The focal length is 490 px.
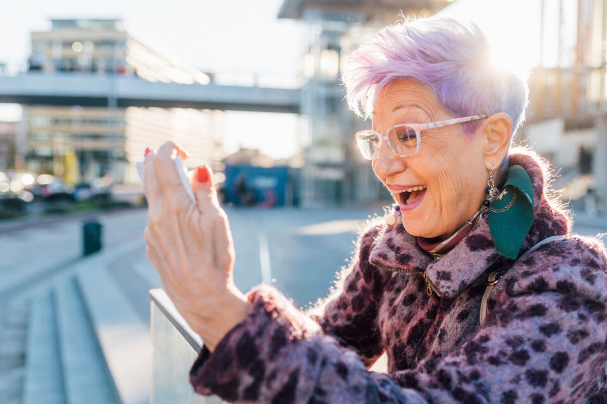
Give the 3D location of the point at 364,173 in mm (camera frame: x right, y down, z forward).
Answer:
(3219, -1514, 25844)

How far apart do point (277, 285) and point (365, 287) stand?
4.92 metres

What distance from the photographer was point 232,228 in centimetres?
1414

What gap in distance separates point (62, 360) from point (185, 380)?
3.67 metres

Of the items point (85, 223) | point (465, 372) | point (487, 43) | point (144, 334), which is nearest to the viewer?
point (465, 372)

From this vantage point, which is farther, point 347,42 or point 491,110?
point 347,42

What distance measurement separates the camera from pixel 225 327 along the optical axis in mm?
880

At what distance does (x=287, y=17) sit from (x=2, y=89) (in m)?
16.5

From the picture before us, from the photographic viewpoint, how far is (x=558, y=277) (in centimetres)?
100

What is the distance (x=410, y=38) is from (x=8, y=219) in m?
17.9

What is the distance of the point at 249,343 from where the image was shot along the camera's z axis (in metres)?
0.85

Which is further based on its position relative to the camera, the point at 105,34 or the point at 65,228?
the point at 105,34

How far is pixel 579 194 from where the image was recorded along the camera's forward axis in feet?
58.2

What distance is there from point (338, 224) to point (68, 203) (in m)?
19.6

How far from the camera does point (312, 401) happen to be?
836 mm

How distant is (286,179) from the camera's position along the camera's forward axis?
1003 inches

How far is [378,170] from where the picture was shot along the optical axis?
1419 millimetres

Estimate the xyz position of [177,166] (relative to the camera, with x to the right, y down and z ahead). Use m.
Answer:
(-0.24, -0.07, 0.92)

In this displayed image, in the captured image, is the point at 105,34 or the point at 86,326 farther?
the point at 105,34

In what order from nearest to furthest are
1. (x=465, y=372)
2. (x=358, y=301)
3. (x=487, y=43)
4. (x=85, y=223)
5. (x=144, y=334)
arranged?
(x=465, y=372), (x=487, y=43), (x=358, y=301), (x=144, y=334), (x=85, y=223)

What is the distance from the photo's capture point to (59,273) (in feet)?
28.1

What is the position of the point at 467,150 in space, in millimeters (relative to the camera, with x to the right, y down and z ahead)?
(432, -137, 1302)

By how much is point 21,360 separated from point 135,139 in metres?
72.8
